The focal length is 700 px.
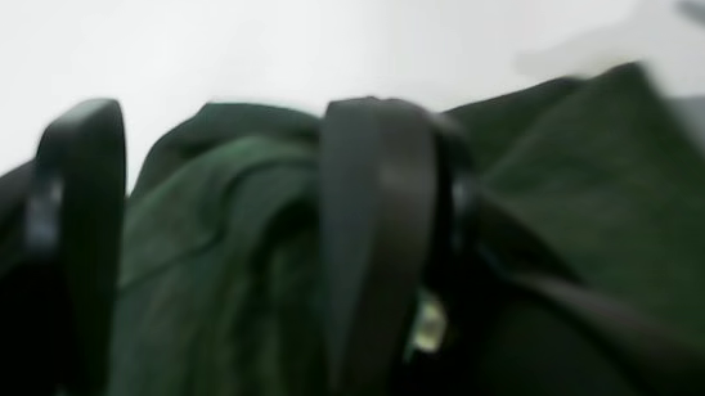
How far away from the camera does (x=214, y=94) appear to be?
168mm

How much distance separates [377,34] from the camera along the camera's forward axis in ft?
0.581

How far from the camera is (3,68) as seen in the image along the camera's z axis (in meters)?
0.162

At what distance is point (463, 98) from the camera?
17.6 centimetres

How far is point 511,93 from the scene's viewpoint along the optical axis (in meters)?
0.178

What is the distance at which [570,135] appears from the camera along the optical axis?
0.534 ft

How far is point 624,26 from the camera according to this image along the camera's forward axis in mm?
186

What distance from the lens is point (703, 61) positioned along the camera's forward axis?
0.188 metres
